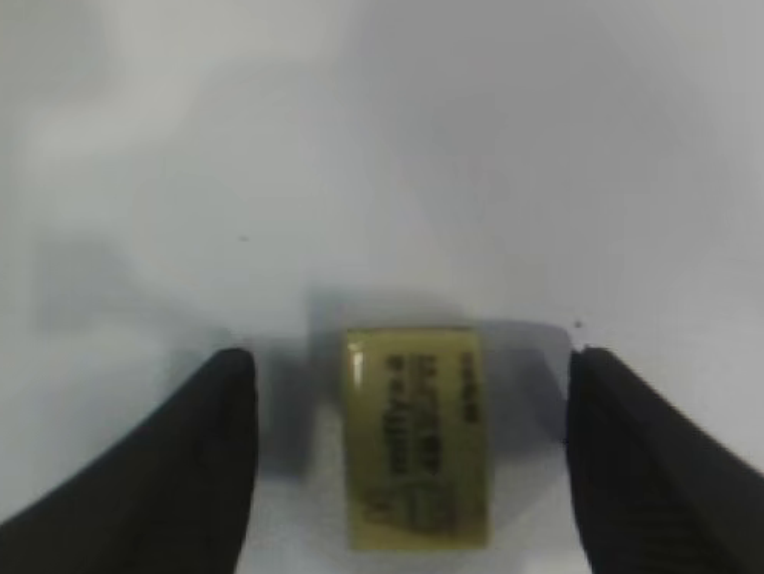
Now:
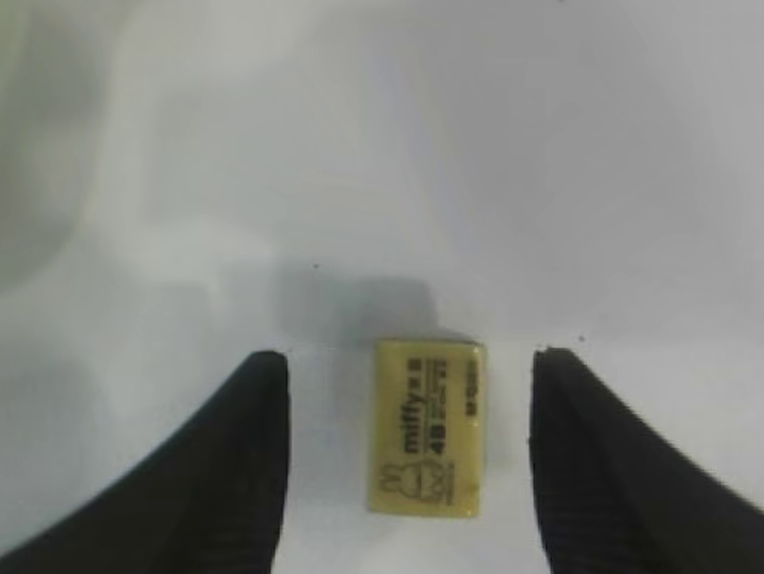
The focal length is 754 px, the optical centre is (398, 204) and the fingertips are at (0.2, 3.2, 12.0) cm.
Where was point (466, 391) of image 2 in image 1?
[462, 392]
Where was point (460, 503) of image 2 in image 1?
[466, 532]
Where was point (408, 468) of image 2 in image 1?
[398, 493]
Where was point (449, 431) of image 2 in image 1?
[445, 443]
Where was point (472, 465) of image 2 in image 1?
[478, 483]
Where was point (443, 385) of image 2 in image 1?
[433, 386]
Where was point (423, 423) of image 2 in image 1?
[412, 436]
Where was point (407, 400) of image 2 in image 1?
[390, 407]
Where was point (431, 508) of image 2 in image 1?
[430, 540]
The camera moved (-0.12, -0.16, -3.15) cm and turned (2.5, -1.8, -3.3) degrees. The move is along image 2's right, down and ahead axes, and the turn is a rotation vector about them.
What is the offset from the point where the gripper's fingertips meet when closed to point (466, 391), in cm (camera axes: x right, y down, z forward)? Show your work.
In image 1: (462, 392)
Lens distortion: small
Corrected for the turn = (462, 392) rotated by (-2.5, 1.8, 3.3) degrees = (475, 432)
Shift in y = 432 − 391 = 41 px
Pixels from centre = 432 − 204 = 228 px
Depth = (focal length × move down − pixels from centre × move ahead) / shift = (754 × (-0.16) − 228 × (-3.15)) / 41 = (-120.64 − (-718.2)) / 41 = 597.56 / 41 = 14.6 cm
Right of the camera = (x − centre x) × depth / focal length = (466 − 398) × 14.6 / 754 = 1.3 cm
Down from the camera = (y − centre y) × depth / focal length = (391 − 204) × 14.6 / 754 = 3.6 cm
From the fingertips = (right, down, depth) − fingertips = (1.3, 3.6, 14.6) − (0.2, 3.2, 12.0) = (1.1, 0.4, 2.6) cm
Would the fingertips close on that exact spot? no
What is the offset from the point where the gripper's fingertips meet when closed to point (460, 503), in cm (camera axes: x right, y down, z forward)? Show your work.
In image 1: (466, 532)
Lens distortion: small
Corrected for the turn = (466, 532) rotated by (-2.5, 1.8, 3.3) degrees = (471, 577)
Shift in y = 577 − 503 = 74 px
Pixels from centre = 577 − 204 = 373 px
Depth = (focal length × move down − pixels from centre × move ahead) / shift = (754 × (-0.16) − 373 × (-3.15)) / 74 = (-120.64 − (-1174.95)) / 74 = 1054.31 / 74 = 14.2 cm
Right of the camera = (x − centre x) × depth / focal length = (460 − 398) × 14.2 / 754 = 1.2 cm
Down from the camera = (y − centre y) × depth / focal length = (503 − 204) × 14.2 / 754 = 5.6 cm
From the fingertips = (right, down, depth) − fingertips = (1.2, 5.6, 14.2) − (0.2, 3.2, 12.0) = (1.0, 2.4, 2.2) cm
Would the fingertips close on that exact spot? no
